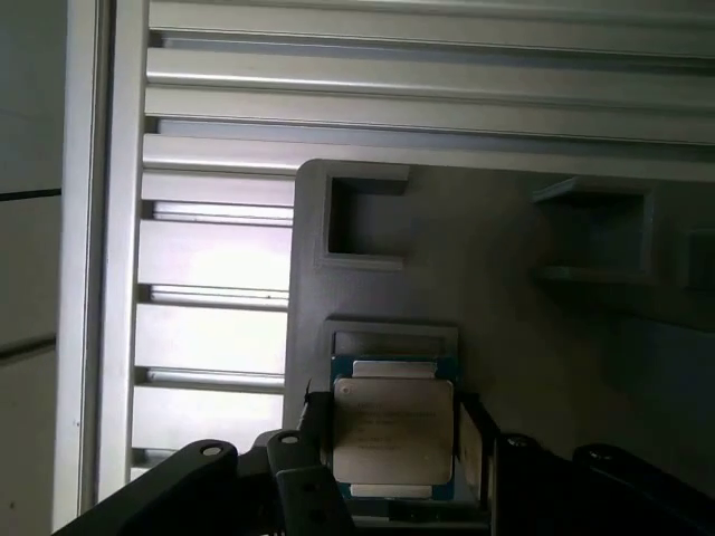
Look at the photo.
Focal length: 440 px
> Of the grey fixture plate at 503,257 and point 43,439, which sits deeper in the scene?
Point 43,439 is the farther one.
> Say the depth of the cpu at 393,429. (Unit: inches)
The cpu at 393,429 sits about 6.1 in away.
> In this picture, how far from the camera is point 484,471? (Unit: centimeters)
11.6 cm.
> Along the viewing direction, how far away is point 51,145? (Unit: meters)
1.039 m, roughly.
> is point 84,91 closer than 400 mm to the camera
yep
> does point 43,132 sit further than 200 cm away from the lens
nope
